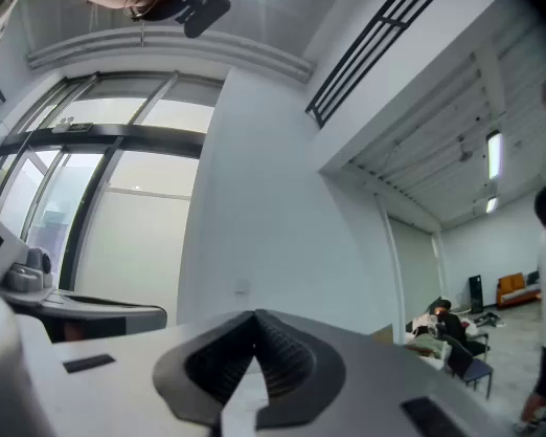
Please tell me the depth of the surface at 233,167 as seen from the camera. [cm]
approx. 119.7 centimetres
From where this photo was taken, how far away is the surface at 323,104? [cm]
approx. 196.4 centimetres
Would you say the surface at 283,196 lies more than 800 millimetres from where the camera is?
yes
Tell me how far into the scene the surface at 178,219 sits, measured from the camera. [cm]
approx. 112.6 centimetres
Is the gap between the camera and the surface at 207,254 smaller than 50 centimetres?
no
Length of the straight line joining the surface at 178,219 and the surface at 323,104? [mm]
approx. 2348 millimetres
